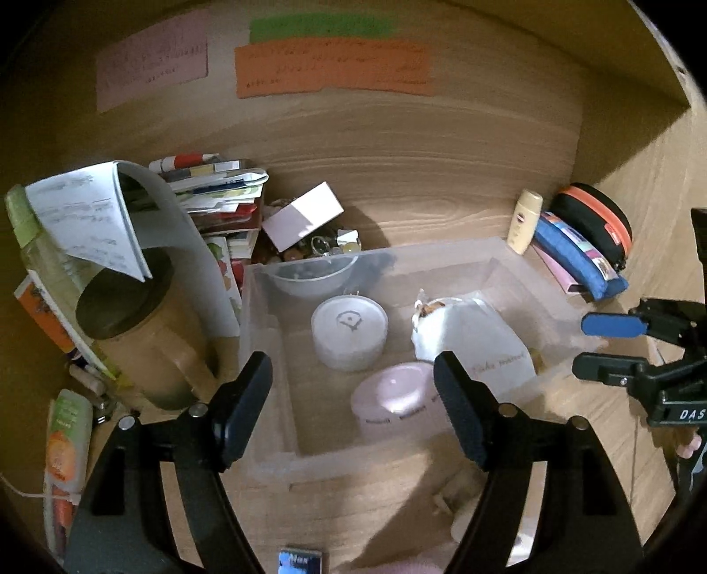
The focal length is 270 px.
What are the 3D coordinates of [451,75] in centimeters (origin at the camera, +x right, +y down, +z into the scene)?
(11.5, -24.8, 23.1)

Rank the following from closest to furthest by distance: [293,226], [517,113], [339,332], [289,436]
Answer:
1. [289,436]
2. [339,332]
3. [293,226]
4. [517,113]

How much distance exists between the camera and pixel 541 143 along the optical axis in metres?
0.303

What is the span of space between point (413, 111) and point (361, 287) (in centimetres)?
20.9

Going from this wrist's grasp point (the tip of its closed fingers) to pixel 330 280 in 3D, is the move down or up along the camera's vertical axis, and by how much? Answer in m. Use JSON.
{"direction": "up", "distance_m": 0.042}

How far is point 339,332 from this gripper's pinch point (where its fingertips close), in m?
0.086

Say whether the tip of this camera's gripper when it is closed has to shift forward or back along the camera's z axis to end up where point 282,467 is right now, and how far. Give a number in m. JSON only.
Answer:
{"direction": "back", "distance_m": 0.031}

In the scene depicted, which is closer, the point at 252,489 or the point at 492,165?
the point at 252,489

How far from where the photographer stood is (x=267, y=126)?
0.778ft

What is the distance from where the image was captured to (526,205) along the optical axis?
1.055 ft

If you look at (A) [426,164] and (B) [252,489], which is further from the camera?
(A) [426,164]

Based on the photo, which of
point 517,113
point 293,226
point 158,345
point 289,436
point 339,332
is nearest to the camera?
point 158,345

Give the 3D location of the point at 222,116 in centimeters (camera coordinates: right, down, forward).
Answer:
(-13.4, -17.6, 21.6)

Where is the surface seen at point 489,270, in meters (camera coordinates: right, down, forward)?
(0.153, -0.020, 0.281)

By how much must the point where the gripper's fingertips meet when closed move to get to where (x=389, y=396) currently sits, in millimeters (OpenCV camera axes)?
(22, 30, 22)

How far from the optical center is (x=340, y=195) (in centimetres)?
30.6

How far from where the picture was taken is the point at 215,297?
0.724ft

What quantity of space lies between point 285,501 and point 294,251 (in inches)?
8.32

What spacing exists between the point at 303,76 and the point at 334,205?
0.477 feet

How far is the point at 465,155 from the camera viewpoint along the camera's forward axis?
30.3cm

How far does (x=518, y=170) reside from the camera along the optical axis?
0.329 meters

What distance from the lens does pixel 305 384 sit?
8.47 inches

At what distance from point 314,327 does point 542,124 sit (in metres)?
0.427

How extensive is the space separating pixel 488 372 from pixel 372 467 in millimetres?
108

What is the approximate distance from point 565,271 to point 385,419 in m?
0.342

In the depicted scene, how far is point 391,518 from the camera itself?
13.2cm

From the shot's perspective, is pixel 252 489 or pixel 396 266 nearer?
pixel 252 489
